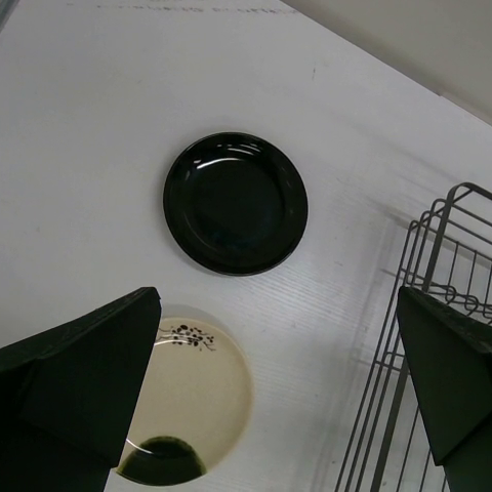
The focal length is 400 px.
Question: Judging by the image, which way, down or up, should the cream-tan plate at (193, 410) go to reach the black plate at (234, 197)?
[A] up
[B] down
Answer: A

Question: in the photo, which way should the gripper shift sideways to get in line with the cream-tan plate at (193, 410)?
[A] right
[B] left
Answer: B

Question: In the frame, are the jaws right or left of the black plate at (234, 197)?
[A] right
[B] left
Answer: A

